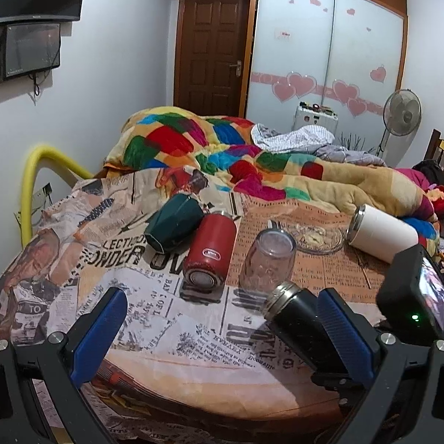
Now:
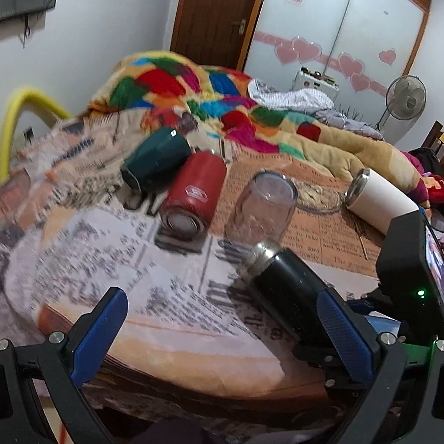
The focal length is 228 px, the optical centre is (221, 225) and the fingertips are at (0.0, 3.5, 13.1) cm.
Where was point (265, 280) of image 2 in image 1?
[284, 317]
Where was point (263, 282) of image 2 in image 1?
[282, 320]
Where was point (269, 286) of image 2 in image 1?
[289, 322]
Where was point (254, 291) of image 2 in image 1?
[275, 327]
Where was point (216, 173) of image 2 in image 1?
[227, 234]
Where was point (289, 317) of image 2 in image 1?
[307, 348]
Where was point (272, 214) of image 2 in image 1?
[276, 265]
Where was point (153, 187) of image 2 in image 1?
[174, 247]
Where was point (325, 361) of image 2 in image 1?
[340, 383]
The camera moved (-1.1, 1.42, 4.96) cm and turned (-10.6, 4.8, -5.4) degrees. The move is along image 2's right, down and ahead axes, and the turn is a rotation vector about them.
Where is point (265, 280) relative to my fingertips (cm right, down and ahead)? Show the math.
Same point in image 1: (284, 317)
Lens distortion: too large to triangulate
Depth ≈ 19.6 cm
Right of the camera ≈ 4.0 cm
Down from the camera ≈ 4.9 cm
Offset = (right, down, depth) − fingertips = (4.0, 4.9, 19.6) − (0.0, 3.5, 13.1) = (4.0, 1.4, 6.5) cm
Between the fingers? no
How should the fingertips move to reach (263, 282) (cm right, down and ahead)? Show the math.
Same point in image 1: (282, 320)
Lens distortion: too large to triangulate
Depth ≈ 19.8 cm
Right of the camera ≈ 3.8 cm
Down from the camera ≈ 5.2 cm
Offset = (right, down, depth) − fingertips = (3.8, 5.2, 19.8) − (0.0, 3.5, 13.1) = (3.8, 1.7, 6.7) cm
Between the fingers? no
